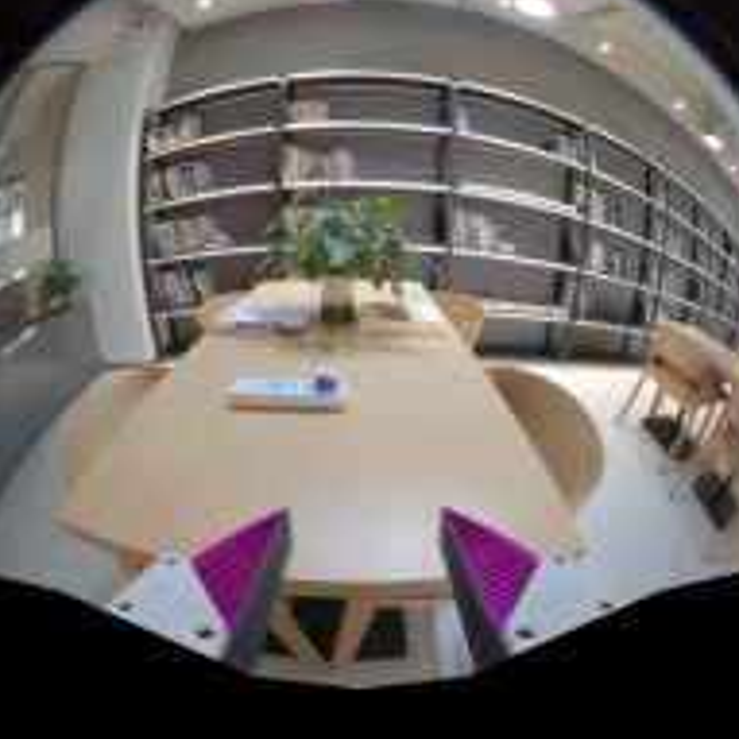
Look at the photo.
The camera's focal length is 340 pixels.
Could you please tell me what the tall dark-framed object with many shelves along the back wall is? A bookshelf
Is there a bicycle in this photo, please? No, there isn't.
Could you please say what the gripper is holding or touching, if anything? The gripper is open and does not appear to be holding anything.
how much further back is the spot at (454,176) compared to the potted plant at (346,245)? 43.1 inches.
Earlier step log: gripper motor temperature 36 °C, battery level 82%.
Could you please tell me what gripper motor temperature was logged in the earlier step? The logged gripper motor temperature was 36 °C.
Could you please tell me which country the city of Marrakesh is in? Morocco
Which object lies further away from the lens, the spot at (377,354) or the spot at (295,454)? The spot at (377,354).
